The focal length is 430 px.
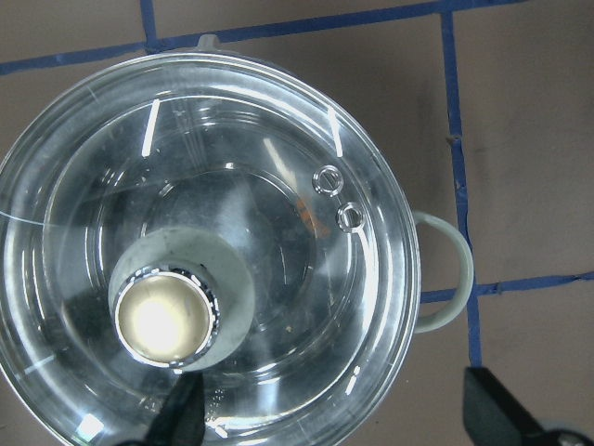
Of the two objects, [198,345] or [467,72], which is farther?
[467,72]

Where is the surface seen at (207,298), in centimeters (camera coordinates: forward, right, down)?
(17.8, -3.9, 3.3)

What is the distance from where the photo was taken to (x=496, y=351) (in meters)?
0.375

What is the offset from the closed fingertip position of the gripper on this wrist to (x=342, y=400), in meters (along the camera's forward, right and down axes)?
(0.089, 0.012, 0.044)

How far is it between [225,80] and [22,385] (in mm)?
203

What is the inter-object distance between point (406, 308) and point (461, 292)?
36mm

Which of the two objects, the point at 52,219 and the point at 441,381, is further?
the point at 441,381

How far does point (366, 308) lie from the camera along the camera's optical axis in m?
0.261

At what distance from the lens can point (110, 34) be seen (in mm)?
348

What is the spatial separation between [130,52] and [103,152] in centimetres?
13.5

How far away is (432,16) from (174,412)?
1.123ft

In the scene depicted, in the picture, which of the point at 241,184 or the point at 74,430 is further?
the point at 241,184

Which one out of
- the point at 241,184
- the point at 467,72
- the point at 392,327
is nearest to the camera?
the point at 392,327

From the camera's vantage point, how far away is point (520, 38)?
0.345 meters

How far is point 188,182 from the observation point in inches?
12.11

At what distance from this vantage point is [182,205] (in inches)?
12.27

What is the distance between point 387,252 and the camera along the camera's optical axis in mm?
241

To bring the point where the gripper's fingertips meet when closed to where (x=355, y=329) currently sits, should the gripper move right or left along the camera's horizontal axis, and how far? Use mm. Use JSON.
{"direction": "right", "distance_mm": 22}

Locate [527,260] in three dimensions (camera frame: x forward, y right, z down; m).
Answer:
(0.366, 0.192, 0.035)

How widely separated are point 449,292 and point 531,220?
0.091 meters

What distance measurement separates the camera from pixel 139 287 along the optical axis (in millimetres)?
176

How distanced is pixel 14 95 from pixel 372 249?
1.060ft

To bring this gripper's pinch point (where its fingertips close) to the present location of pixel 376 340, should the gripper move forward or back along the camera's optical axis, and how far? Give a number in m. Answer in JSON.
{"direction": "forward", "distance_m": 0.087}

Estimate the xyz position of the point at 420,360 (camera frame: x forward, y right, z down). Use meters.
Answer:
(0.377, 0.104, 0.123)

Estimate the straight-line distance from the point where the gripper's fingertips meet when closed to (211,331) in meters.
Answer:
0.054

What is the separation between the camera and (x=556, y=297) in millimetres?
369

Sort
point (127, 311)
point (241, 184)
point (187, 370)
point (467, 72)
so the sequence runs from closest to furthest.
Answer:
1. point (127, 311)
2. point (187, 370)
3. point (241, 184)
4. point (467, 72)
